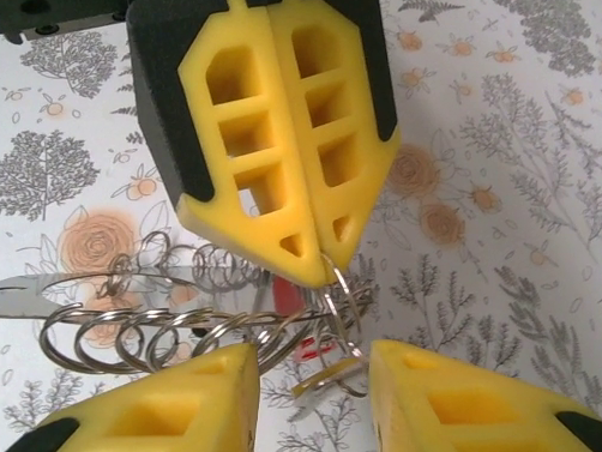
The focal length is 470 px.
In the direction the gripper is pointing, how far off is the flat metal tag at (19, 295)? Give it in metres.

0.125 m.

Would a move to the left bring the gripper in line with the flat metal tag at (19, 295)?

Yes.

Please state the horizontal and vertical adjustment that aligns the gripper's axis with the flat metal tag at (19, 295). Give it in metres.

Left by 0.150 m and down by 0.081 m.

